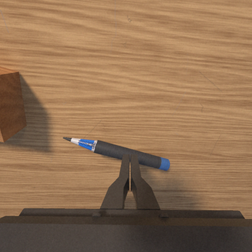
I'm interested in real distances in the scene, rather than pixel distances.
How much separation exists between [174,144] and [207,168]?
73 mm

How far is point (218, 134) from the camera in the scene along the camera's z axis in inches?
5.29

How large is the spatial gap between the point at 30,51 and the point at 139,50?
0.278ft

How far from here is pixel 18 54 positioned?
0.307 feet

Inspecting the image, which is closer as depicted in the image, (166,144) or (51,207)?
(166,144)

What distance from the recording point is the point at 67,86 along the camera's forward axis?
0.11 metres

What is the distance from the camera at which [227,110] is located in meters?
0.12

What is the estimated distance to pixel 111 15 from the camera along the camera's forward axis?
0.08m

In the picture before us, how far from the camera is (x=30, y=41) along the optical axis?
0.09m

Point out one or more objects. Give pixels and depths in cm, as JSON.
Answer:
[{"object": "marker", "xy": [120, 150], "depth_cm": 13.1}]

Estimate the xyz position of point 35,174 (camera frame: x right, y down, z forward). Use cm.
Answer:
(-12.6, 6.8, 16.9)

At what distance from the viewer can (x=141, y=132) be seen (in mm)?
132

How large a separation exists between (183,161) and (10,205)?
29.8 centimetres

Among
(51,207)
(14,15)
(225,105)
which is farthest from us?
(51,207)

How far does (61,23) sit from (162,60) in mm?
79

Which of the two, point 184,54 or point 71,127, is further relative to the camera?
point 71,127

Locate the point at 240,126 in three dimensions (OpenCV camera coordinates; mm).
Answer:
(128, 0, 129)

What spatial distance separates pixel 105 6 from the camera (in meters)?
0.08
